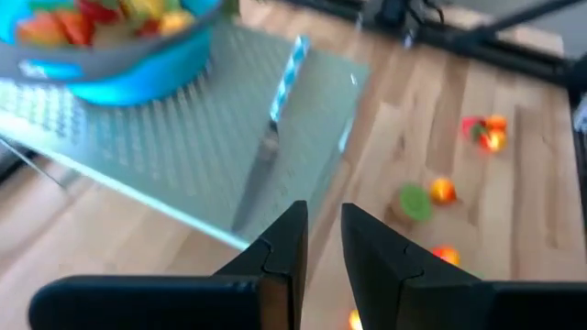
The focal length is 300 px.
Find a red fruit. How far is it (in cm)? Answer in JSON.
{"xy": [76, 23], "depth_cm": 23.7}
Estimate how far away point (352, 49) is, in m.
0.577
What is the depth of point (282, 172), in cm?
24.1
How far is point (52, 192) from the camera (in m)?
0.378
